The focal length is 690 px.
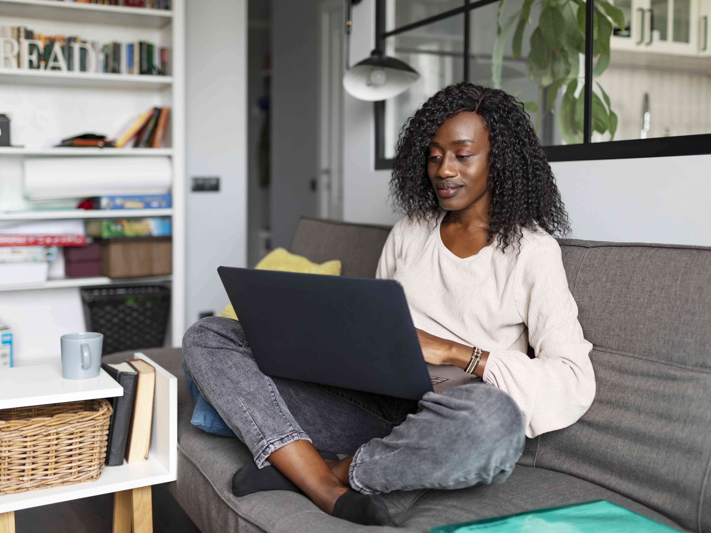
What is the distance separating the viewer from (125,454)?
158cm

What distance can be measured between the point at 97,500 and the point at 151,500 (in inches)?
21.4

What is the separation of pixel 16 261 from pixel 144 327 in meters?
0.61

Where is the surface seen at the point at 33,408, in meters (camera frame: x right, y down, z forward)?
(-0.70, 0.31, 1.48)

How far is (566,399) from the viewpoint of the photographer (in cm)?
134

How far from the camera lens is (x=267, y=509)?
1.22 m

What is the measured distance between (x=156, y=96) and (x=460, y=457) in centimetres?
267

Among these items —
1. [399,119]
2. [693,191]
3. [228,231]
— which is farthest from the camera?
[228,231]

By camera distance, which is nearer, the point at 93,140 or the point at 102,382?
the point at 102,382

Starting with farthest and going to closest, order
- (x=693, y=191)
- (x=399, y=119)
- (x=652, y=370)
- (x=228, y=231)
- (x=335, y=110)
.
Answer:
(x=335, y=110) > (x=228, y=231) > (x=399, y=119) > (x=693, y=191) > (x=652, y=370)

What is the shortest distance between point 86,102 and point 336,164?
77.2 inches

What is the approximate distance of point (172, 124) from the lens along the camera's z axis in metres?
3.07

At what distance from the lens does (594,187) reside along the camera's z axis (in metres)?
1.83

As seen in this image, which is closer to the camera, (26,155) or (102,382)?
(102,382)

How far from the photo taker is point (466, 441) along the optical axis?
3.66 ft

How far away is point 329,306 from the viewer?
121 centimetres

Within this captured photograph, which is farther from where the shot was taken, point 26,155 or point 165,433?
point 26,155

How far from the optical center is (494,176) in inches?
63.2

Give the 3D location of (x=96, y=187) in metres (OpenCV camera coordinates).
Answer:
(-1.12, -0.34, 2.95)

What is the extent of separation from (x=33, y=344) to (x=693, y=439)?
9.29 feet

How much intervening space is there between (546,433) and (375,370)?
43cm

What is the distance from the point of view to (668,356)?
51.4 inches

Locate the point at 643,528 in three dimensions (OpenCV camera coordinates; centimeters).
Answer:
(43, 39, 105)
